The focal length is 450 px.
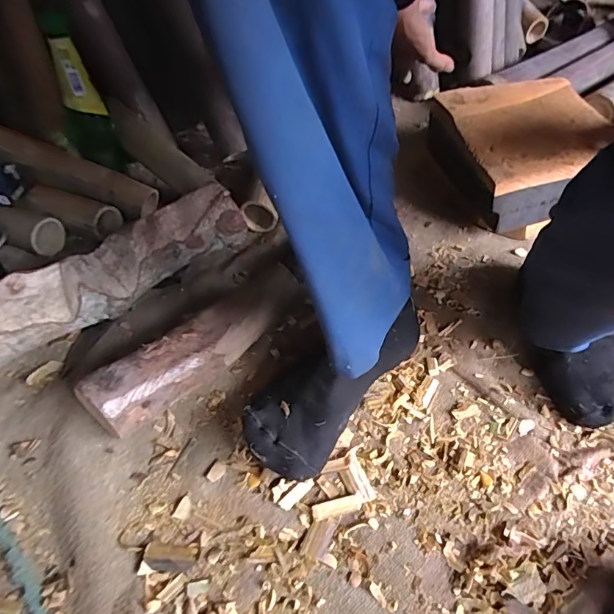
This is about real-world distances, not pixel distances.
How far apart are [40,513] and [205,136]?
0.662m

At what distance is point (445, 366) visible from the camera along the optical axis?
19.97 inches

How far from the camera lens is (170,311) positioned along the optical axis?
0.594 metres

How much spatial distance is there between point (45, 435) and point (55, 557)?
12.3cm

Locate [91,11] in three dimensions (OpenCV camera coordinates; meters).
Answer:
(-0.311, -0.435, 0.817)

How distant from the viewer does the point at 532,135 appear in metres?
0.648

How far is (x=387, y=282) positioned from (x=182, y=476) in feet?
0.886

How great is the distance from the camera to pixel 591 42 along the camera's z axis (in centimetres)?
95.0

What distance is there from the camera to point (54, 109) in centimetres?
79.8

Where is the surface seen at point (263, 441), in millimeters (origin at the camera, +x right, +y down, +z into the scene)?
(-36, 124, 407)

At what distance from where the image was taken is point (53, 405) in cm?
50.4

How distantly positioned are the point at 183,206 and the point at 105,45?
1.252 ft

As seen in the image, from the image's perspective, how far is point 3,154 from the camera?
27.36 inches

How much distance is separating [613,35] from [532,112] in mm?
493

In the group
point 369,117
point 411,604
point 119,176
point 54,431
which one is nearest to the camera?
point 369,117

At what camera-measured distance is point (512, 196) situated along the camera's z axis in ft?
1.955

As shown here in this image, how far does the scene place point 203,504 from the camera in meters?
0.422

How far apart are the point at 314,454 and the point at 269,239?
1.192 feet

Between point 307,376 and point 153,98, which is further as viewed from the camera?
point 153,98

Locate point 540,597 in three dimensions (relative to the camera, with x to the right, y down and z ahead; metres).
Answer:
(0.195, 0.243, 0.322)

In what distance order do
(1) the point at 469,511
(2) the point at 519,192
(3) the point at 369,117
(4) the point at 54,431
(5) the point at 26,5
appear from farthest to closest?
(5) the point at 26,5 > (2) the point at 519,192 > (4) the point at 54,431 > (1) the point at 469,511 > (3) the point at 369,117

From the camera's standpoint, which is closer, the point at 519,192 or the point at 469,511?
the point at 469,511

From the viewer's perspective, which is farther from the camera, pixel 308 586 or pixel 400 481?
pixel 400 481
